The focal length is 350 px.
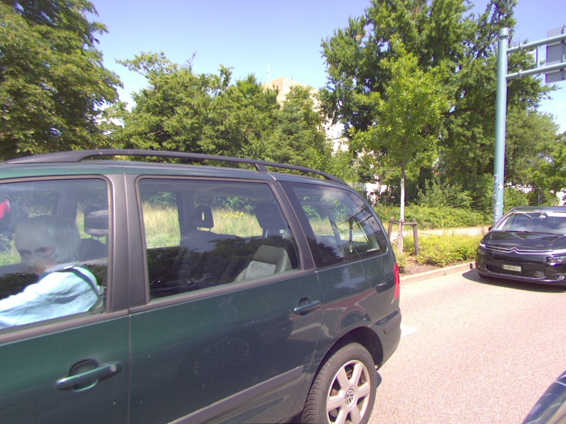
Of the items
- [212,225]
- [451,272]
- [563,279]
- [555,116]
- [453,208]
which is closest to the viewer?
[212,225]

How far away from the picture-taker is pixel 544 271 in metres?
6.49

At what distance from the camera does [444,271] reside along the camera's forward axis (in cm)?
823

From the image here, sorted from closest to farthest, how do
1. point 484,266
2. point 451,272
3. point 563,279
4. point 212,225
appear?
point 212,225
point 563,279
point 484,266
point 451,272

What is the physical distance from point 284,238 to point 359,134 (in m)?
5.53

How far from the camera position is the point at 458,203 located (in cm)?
2388

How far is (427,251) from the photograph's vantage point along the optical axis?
8696 mm

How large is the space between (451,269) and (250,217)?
310 inches

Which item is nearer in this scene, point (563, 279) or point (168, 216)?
point (168, 216)

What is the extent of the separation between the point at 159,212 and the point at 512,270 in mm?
7504

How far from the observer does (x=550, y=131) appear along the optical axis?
37.4 meters

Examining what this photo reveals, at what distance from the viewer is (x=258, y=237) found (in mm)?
3700

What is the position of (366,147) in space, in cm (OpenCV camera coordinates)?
(214, -160, 901)

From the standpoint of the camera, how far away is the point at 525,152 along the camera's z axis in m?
33.0

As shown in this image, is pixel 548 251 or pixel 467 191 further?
pixel 467 191

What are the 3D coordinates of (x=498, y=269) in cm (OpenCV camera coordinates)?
(428, 110, 698)

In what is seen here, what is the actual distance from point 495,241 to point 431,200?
1656 centimetres

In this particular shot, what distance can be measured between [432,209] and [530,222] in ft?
43.7

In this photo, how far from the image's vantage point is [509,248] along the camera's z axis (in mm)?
6932

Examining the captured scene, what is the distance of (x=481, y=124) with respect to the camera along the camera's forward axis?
22.8 m

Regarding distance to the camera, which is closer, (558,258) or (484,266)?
(558,258)

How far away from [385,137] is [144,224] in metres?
8.50

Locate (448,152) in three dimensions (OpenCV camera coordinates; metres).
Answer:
(19.82, -6.81, 41.94)
